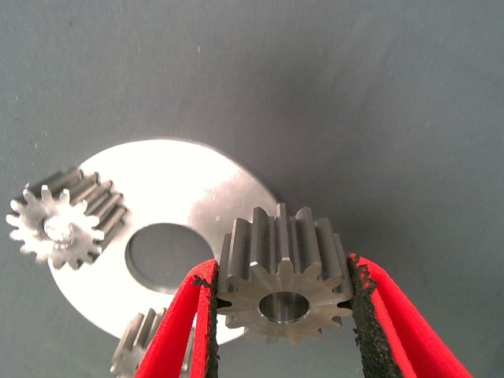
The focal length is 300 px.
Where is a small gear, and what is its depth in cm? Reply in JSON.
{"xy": [284, 277], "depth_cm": 8.1}
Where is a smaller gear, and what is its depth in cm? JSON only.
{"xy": [131, 348], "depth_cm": 16.0}
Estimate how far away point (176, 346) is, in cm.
6.8
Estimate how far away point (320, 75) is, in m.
0.146
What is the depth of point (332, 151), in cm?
15.8
